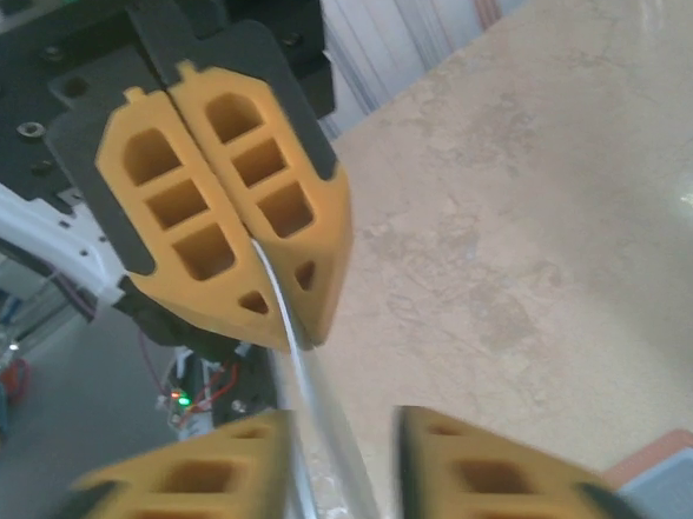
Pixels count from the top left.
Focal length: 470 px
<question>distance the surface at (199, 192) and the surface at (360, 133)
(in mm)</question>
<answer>583 mm</answer>
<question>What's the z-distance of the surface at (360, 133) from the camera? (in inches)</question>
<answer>25.9 in</answer>
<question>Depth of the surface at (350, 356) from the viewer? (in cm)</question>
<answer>42.4 cm</answer>
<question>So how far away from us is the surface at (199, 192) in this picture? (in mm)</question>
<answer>101 mm</answer>
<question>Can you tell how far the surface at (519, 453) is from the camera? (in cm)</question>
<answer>7.1 cm</answer>
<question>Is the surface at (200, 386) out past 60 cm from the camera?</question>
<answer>no</answer>
